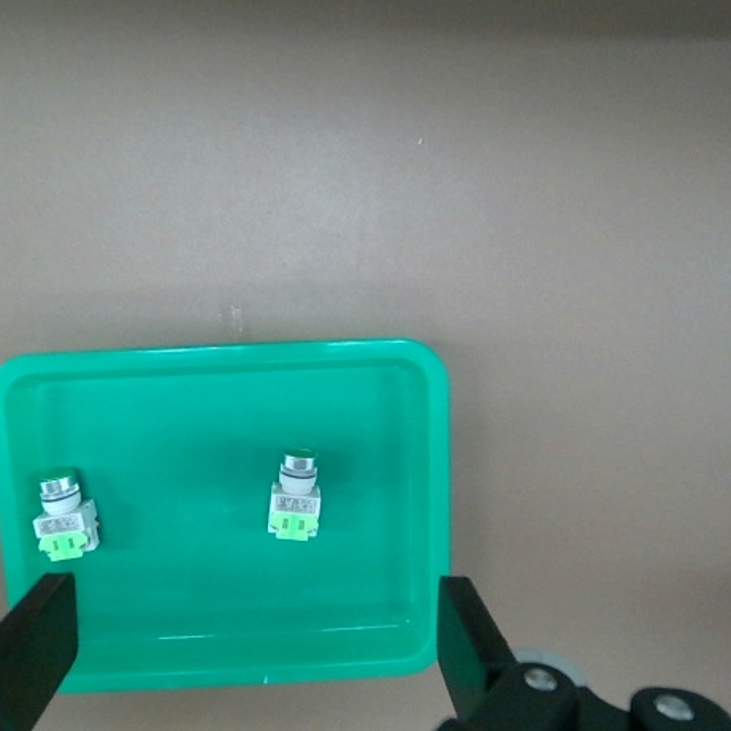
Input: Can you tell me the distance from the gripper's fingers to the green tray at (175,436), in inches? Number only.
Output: 12.5
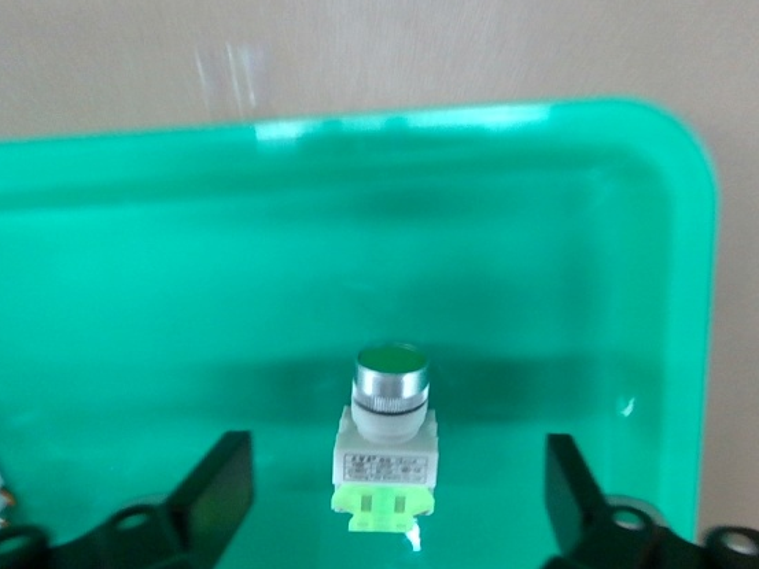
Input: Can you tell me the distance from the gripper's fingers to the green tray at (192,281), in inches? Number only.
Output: 3.8
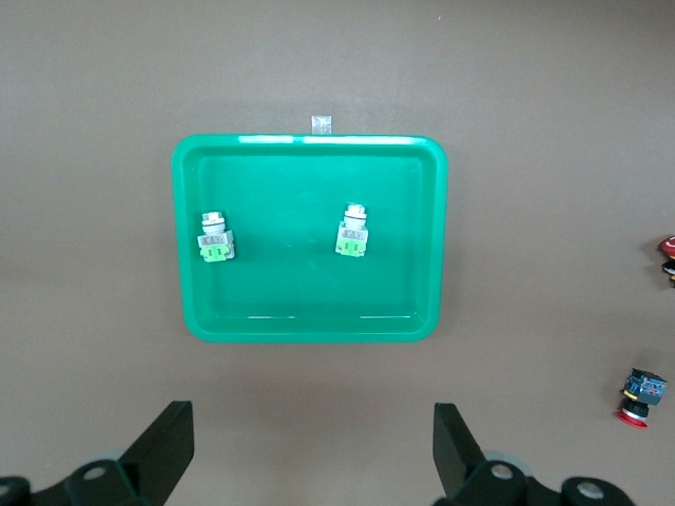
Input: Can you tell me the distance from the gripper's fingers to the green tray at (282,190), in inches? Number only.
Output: 15.5
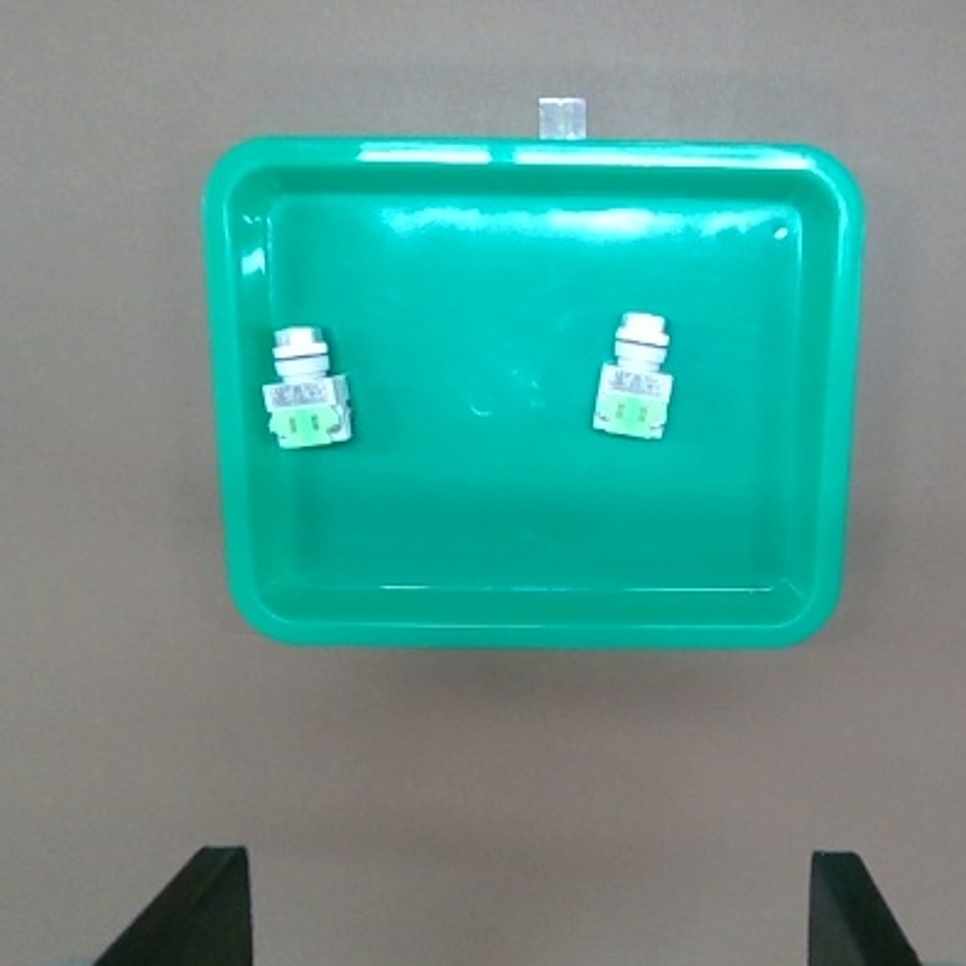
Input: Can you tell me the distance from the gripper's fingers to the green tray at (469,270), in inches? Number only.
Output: 15.6
